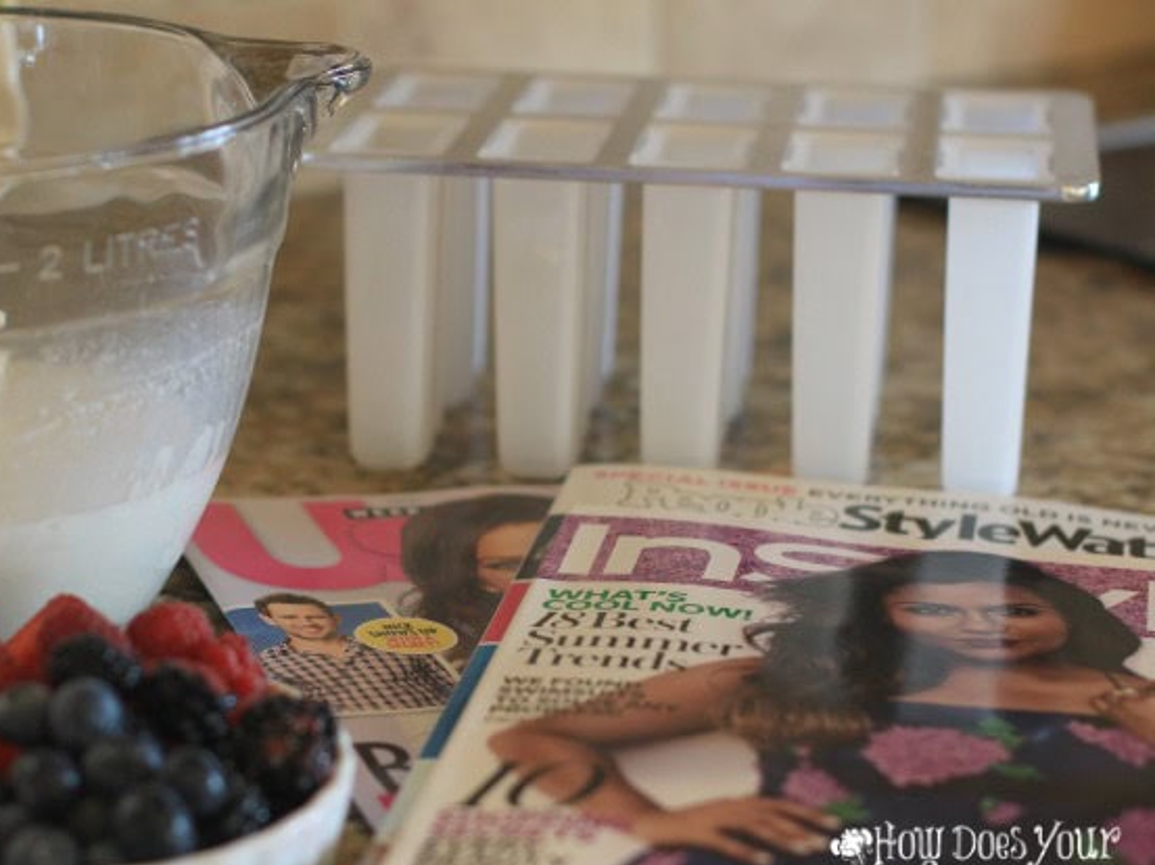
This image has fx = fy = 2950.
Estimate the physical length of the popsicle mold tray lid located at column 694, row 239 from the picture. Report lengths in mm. Probably 210mm.
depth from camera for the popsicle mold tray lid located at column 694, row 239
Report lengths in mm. The depth is 813mm.
